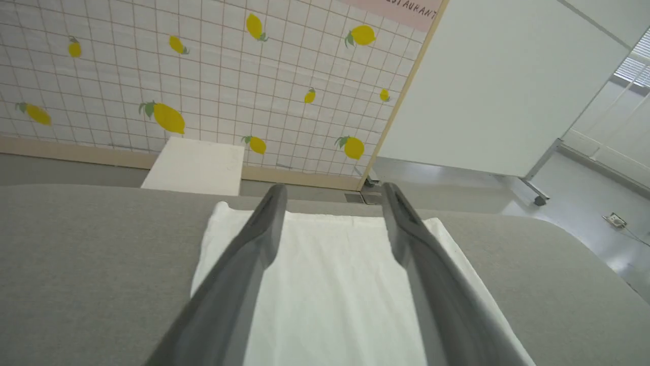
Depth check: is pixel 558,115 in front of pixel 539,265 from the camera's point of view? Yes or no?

no

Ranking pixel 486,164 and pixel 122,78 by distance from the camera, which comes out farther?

pixel 486,164

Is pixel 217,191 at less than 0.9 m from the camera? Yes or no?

yes

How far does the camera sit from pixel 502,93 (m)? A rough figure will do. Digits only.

1.11

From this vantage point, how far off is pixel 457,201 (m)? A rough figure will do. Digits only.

1.22

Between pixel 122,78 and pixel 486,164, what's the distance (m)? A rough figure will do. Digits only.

1.64

